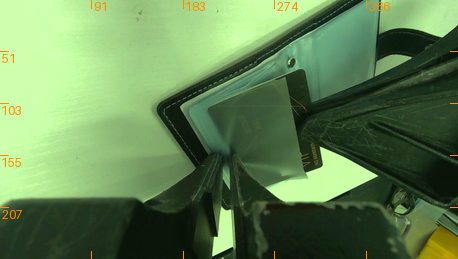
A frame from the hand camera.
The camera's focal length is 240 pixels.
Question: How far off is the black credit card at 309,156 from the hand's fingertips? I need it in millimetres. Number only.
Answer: 61

